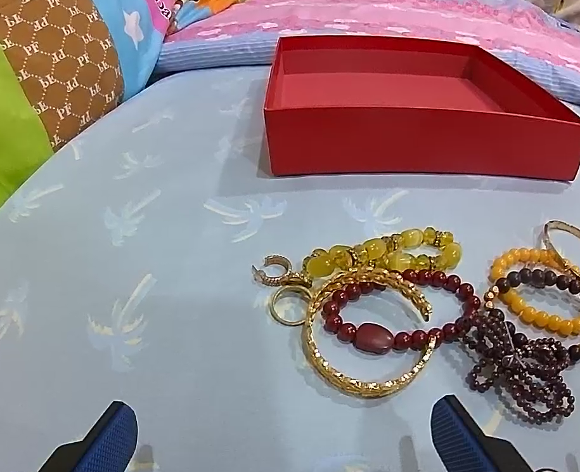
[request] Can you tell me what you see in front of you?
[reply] An open red box sits on a pale blue patterned cloth, with beaded bracelets, a gold-coloured bangle and rings lying in front of it.
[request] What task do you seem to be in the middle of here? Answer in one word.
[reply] Tidying
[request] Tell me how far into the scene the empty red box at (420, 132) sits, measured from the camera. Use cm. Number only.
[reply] 24
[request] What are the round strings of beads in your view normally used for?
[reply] Wearing on the wrist
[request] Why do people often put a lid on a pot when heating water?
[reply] A lid keeps the heat in, so the water boils faster.
